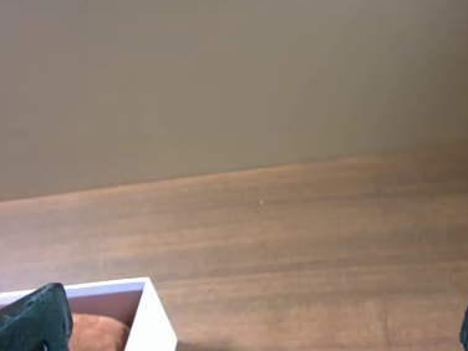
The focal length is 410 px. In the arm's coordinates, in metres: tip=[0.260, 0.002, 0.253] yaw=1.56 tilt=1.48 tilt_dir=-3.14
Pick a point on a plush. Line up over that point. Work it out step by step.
Plush: at (98, 337)
Where the gripper would land: below the picture
Error right in the picture: about -0.173 m
Error up in the picture: about 0.143 m
Picture right, in the arm's axes = (cos(yaw), sin(yaw)) = (cos(1.56), sin(1.56)) = (0.011, 1.000)
Picture up, in the arm's axes = (-sin(yaw), cos(yaw)) = (-1.000, 0.011)
Move = error right * picture right + error up * picture up = -0.173 * (0.011, 1.000) + 0.143 * (-1.000, 0.011) = (-0.145, -0.171) m
New position = tip + move = (0.260, 0.002) + (-0.145, -0.171) = (0.115, -0.169) m
Distance to move = sqrt((-0.145)^2 + (-0.171)^2) = 0.224 m
Lined up before moving (within 0.02 m)? 0.224 >= 0.02, so no
